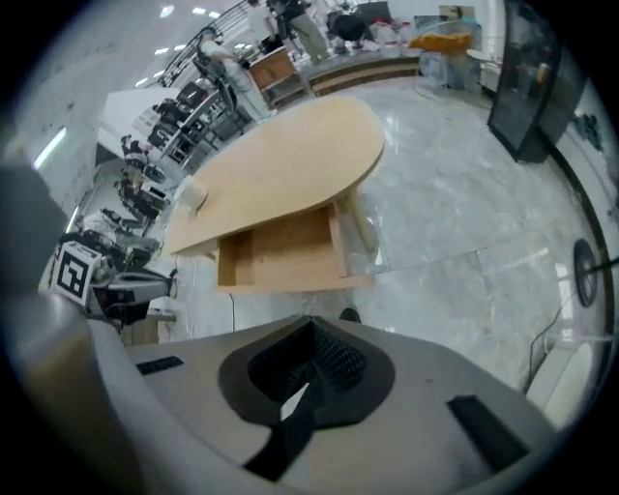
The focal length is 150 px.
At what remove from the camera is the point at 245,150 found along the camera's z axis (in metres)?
0.450

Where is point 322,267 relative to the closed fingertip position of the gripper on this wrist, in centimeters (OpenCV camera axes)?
(3.5, 0.4, 21.1)

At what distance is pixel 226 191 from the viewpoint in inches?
15.36

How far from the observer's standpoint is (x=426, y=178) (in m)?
0.608

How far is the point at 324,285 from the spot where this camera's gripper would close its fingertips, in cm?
14.5

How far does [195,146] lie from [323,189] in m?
3.839

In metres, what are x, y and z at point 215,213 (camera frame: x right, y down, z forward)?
(-0.275, -0.082, 0.377)

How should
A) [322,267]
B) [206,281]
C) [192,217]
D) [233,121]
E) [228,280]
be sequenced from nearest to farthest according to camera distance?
[322,267], [228,280], [192,217], [206,281], [233,121]

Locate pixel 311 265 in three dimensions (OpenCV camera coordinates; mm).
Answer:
(4, 54, 329)

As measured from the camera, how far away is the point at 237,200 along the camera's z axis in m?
0.343

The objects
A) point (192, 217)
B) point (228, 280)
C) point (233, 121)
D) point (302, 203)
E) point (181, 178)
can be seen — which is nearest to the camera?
point (302, 203)

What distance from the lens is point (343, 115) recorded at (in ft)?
0.983

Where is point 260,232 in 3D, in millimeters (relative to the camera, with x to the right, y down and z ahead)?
(-146, -27, 420)

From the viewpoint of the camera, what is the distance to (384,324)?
0.501 meters

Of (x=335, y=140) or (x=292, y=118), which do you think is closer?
(x=335, y=140)

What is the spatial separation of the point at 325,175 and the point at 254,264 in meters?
0.300

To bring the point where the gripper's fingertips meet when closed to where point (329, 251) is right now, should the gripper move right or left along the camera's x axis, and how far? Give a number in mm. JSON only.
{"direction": "right", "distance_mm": 50}

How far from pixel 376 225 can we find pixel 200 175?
90.3 centimetres

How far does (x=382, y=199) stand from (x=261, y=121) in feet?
7.250

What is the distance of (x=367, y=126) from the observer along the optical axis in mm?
256

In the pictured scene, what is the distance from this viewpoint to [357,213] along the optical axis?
37.6 centimetres

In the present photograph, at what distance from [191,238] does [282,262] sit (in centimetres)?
33.1

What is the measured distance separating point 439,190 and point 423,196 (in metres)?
0.101

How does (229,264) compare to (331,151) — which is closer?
(331,151)

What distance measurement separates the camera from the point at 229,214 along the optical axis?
0.337m

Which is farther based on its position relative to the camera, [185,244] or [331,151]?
[185,244]

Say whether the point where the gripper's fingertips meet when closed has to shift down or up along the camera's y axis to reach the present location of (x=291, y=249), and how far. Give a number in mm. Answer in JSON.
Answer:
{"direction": "up", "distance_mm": 32}
